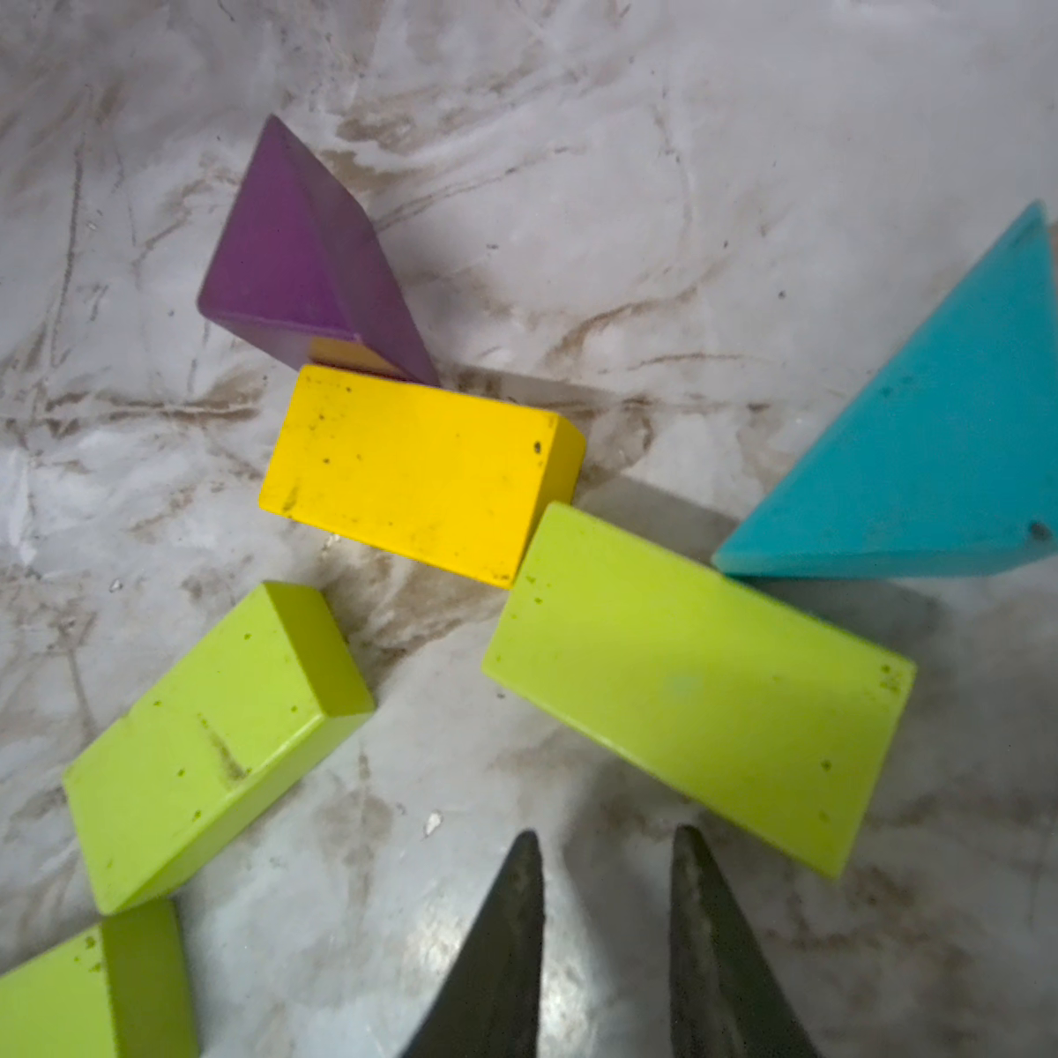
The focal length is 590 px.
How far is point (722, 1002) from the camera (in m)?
0.063
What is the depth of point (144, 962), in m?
0.115
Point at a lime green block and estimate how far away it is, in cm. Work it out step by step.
Pixel: (729, 692)
Endpoints: (508, 602), (878, 772)
Span in pixels = sqrt((878 - 508)^2 + (772 - 602)^2) = 407 px
Actual span ≈ 5.9 cm
Depth = focal length * actual span / span in pixels = 590 * 5.9 / 407 = 8.6 cm
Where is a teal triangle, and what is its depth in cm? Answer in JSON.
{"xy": [935, 487], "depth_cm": 7.0}
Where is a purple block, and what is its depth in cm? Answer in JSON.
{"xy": [300, 284], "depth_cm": 10.5}
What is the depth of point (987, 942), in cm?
8.4
